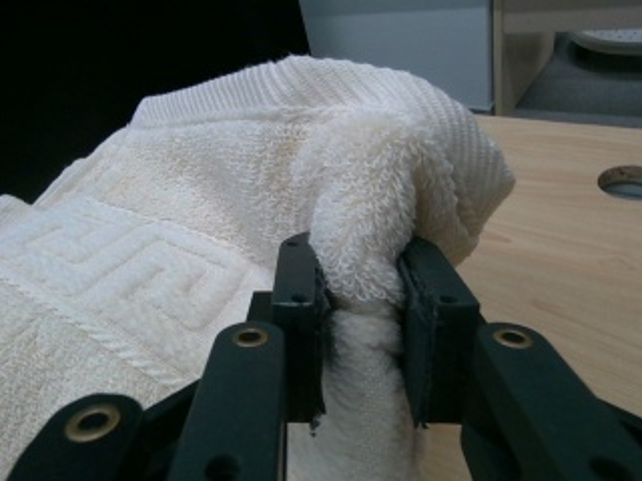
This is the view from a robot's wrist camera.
Input: Let me know the depth of point x=77, y=377.
Output: 91 millimetres
Input: Depth estimate for point x=167, y=117, please.
Output: 167 millimetres
Input: Report the depth value at point x=237, y=401.
Output: 55 millimetres
Input: Distance of point x=554, y=51 from the lens?
Output: 1799 millimetres
Input: For the log: distance between point x=279, y=357 and point x=532, y=97?
Output: 1798 millimetres
